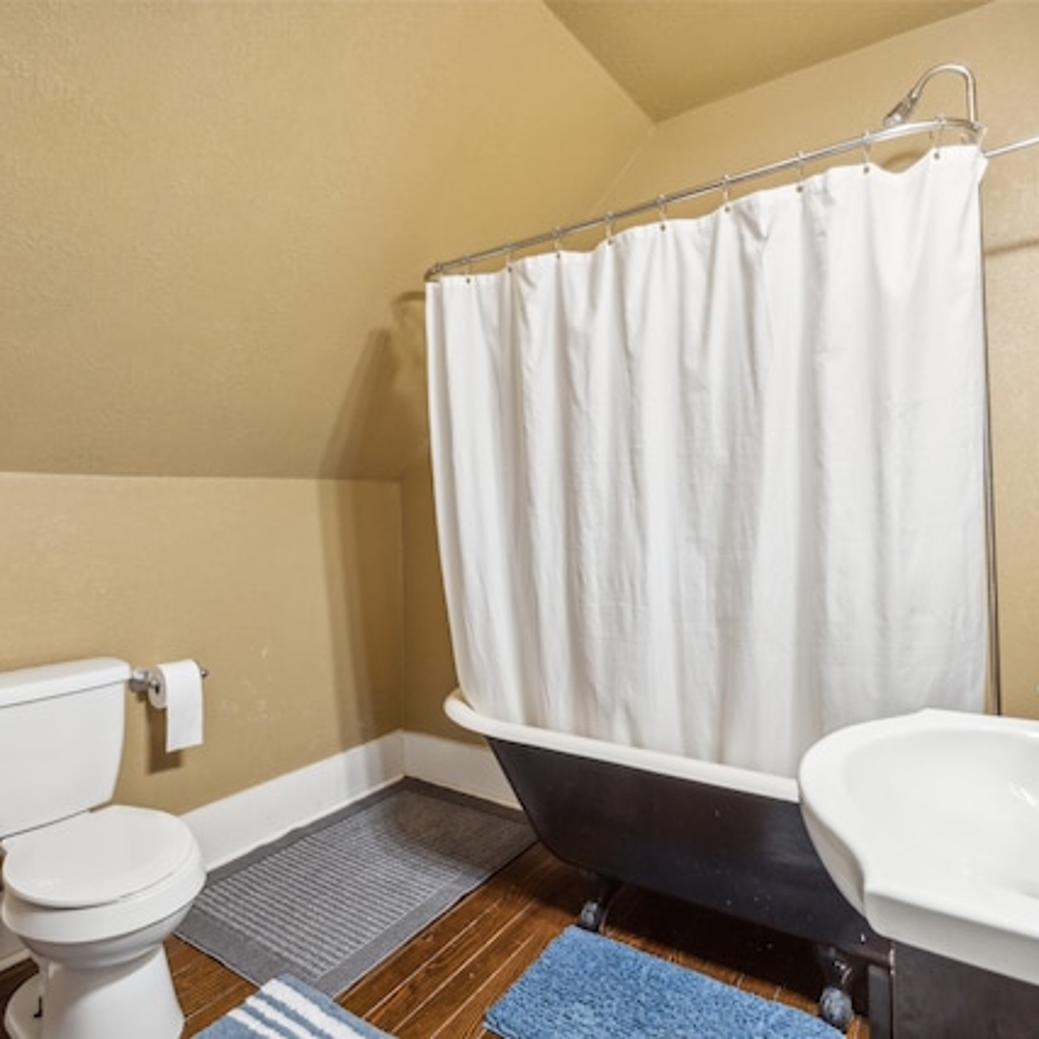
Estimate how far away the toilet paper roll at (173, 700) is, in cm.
202.3
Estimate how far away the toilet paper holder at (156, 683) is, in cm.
202.0
